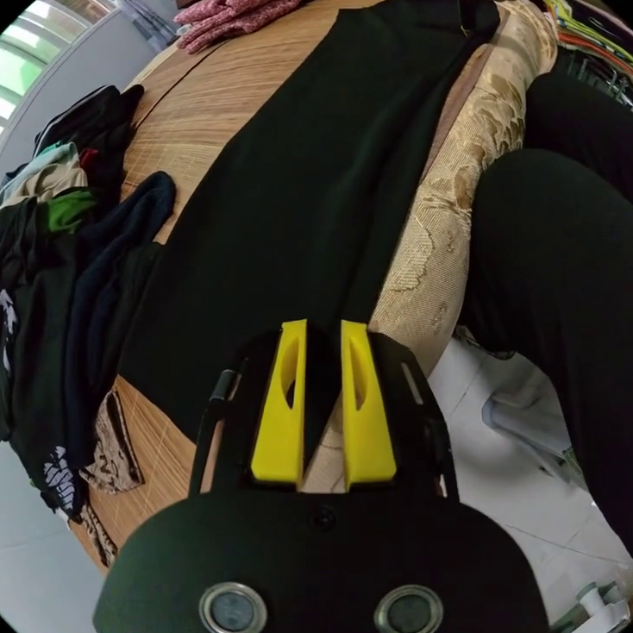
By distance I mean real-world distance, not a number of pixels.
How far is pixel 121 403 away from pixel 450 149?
2.462ft

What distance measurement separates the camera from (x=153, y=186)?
43.4cm

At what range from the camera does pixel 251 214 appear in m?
0.33

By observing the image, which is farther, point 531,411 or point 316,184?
point 531,411

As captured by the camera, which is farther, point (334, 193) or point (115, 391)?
point (115, 391)

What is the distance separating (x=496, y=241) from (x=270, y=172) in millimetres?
330

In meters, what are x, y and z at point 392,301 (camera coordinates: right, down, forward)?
(0.087, -0.018, 0.270)

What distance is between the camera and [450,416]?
2.991 feet

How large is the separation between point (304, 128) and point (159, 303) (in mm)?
370

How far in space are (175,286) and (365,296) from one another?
0.953ft

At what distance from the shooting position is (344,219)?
0.29 metres

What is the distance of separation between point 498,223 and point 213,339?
399 mm

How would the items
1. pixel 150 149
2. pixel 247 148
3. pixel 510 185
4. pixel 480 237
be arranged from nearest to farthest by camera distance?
pixel 510 185 → pixel 480 237 → pixel 247 148 → pixel 150 149

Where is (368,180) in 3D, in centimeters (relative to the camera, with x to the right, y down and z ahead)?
(6.7, -17.7, 28.6)

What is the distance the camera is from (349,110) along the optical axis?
31.6 centimetres

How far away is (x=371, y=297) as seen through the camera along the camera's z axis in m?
0.27

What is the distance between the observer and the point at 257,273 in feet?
1.03

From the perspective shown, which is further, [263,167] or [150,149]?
[150,149]

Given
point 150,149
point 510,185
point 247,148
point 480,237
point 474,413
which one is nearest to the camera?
point 510,185

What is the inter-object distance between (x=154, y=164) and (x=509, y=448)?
1.66 m

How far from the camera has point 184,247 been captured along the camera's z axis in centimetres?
35.3

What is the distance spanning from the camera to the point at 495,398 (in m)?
0.82

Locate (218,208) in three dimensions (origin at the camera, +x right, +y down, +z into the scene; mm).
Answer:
(-157, -174, 353)
